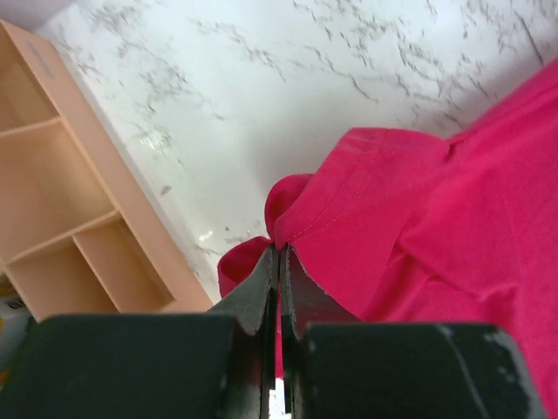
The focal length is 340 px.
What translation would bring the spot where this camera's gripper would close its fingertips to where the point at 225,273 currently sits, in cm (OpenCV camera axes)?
(-2.6, 1.1, 1.1)

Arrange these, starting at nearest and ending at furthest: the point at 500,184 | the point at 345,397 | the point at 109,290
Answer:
the point at 345,397, the point at 109,290, the point at 500,184

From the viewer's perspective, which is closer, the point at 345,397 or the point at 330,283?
the point at 345,397

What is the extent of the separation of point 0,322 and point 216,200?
16.0cm

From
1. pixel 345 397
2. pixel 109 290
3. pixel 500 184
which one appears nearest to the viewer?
pixel 345 397

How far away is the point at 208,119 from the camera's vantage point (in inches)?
10.87

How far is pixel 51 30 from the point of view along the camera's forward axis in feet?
0.930

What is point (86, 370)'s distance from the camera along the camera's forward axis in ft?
0.101

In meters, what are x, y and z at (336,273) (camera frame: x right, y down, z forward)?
(0.040, 0.047, 0.255)

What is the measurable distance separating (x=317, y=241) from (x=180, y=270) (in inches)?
4.60

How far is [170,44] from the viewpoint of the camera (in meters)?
0.272

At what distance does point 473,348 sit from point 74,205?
0.304 m

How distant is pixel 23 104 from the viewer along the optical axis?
0.957ft

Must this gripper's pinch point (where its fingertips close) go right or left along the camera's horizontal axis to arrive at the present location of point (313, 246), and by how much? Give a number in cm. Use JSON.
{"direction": "right", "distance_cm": 2.3}

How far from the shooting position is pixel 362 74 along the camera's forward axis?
257mm

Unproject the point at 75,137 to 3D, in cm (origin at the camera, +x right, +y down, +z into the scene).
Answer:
(-15.3, -5.4, 24.8)

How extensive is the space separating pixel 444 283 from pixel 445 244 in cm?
3.2

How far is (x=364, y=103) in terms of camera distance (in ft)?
0.850

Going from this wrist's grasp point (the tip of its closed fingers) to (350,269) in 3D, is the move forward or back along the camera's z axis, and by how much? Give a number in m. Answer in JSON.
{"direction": "forward", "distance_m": 0.107}

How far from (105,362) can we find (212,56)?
0.278 meters

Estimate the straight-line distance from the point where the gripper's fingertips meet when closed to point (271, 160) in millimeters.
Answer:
138

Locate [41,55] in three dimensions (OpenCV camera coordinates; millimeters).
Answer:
(-189, -121, 263)

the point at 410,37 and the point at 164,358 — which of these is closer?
the point at 164,358

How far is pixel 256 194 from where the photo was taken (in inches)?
10.97

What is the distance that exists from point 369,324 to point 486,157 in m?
0.265

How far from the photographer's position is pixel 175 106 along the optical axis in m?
0.278

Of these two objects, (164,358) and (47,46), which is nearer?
(164,358)
